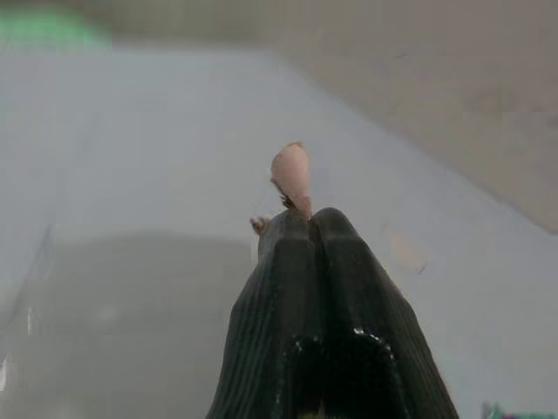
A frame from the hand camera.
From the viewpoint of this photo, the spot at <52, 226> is 0.18 m away.
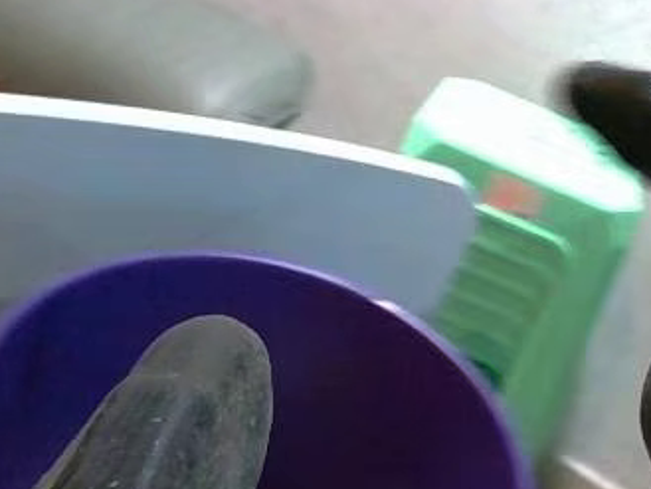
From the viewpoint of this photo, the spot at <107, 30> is 0.87 m away.
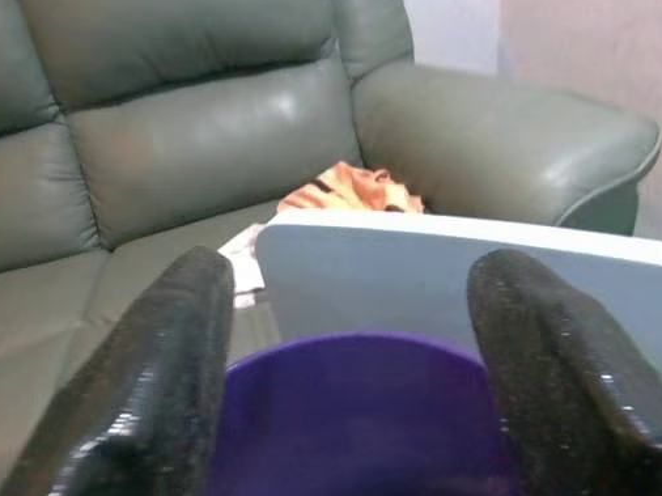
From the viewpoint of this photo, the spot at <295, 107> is 0.96 m away.
